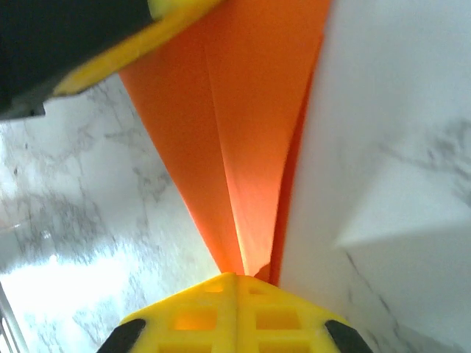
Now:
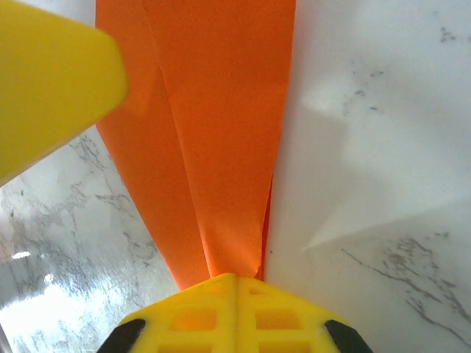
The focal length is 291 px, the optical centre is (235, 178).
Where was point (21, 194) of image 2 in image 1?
[26, 148]
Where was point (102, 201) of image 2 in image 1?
[112, 140]
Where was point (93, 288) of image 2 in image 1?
[99, 234]
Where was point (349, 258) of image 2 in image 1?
[390, 157]
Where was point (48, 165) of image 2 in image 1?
[54, 111]
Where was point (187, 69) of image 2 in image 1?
out of view
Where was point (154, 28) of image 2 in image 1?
out of view
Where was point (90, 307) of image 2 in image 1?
[95, 255]
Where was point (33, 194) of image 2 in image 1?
[38, 145]
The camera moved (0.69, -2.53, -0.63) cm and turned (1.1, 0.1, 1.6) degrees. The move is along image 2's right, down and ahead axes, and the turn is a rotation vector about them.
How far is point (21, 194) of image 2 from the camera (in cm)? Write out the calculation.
Same point in image 1: (26, 148)
Lens distortion: small
With the camera's turn undone = (26, 148) rotated by (-1.1, -0.1, -1.6) degrees = (25, 159)
Parallax in y = 159 - 194 = -35 px
Pixels from centre = 159 - 178 = -19 px
Depth = (focal length · move down - pixels from centre · move ahead) / parallax = (291 · (-2.53) - (-19) · (-0.63)) / (-35) = (-736.23 - 11.97) / (-35) = -748.2 / (-35) = 21.4 cm
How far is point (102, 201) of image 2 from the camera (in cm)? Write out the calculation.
Same point in image 1: (112, 140)
Lens distortion: small
With the camera's turn undone = (112, 140) rotated by (-1.1, -0.1, -1.6) degrees = (111, 149)
Parallax in y = 149 - 201 = -52 px
Pixels from centre = 149 - 178 = -29 px
Depth = (focal length · move down - pixels from centre · move ahead) / parallax = (291 · (-2.53) - (-29) · (-0.63)) / (-52) = (-736.23 - 18.27) / (-52) = -754.5 / (-52) = 14.5 cm
